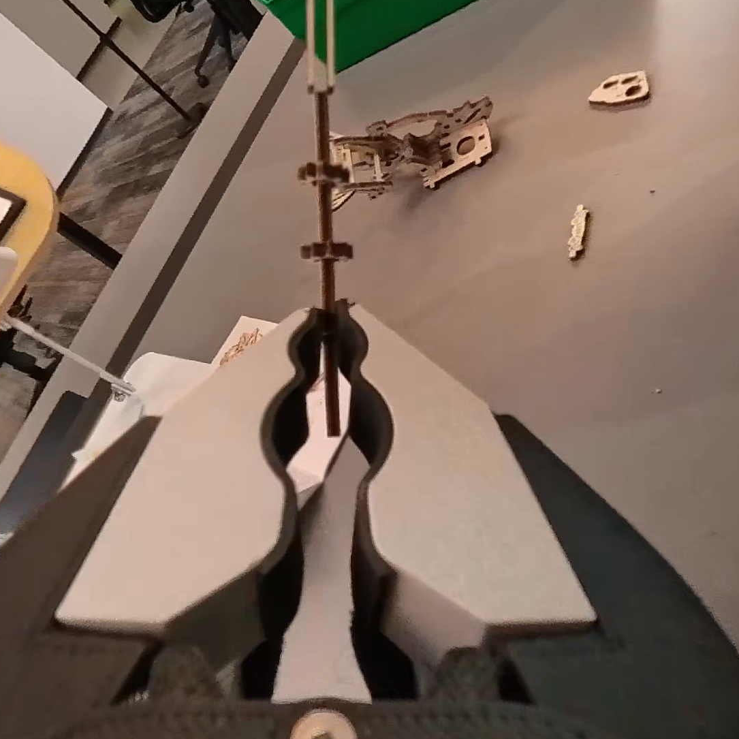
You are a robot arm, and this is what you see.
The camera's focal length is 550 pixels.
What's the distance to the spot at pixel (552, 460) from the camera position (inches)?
approx. 3.5 inches

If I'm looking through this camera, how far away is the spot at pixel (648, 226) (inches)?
approx. 10.5 inches

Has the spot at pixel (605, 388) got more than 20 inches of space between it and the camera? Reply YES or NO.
NO

